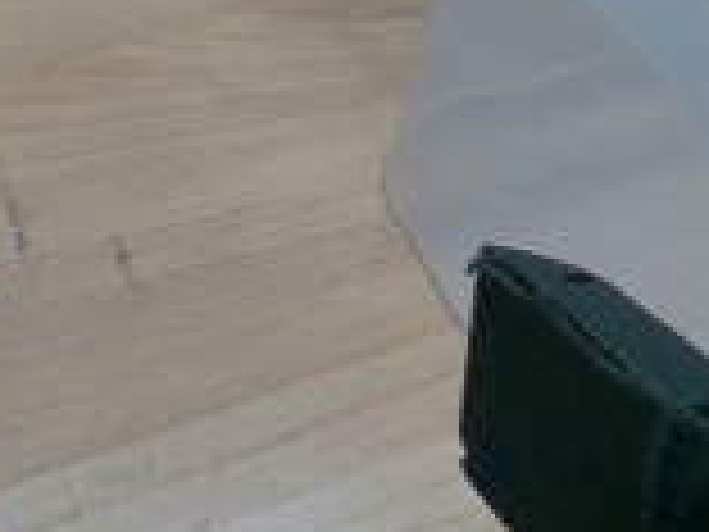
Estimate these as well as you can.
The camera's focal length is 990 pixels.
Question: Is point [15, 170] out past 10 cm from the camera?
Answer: Yes.

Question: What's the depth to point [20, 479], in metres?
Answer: 0.183 m.

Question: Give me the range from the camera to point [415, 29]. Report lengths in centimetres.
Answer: 27.3 cm.

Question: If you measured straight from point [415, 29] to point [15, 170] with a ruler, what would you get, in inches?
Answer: 4.5 in.

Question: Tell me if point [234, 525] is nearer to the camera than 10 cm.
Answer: No.

